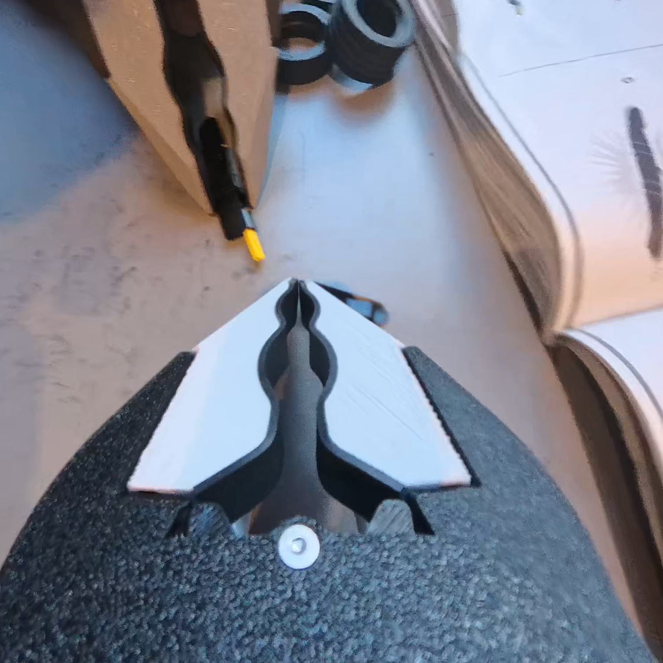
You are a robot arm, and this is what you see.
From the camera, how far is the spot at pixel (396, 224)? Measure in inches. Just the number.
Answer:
6.9
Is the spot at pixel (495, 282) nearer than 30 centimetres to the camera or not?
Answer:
yes
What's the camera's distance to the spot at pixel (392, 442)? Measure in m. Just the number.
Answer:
0.074
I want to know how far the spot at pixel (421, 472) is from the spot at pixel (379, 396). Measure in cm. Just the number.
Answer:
2.0
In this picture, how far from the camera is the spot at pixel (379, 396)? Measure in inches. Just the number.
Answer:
3.3
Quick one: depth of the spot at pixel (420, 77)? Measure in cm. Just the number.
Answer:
19.8
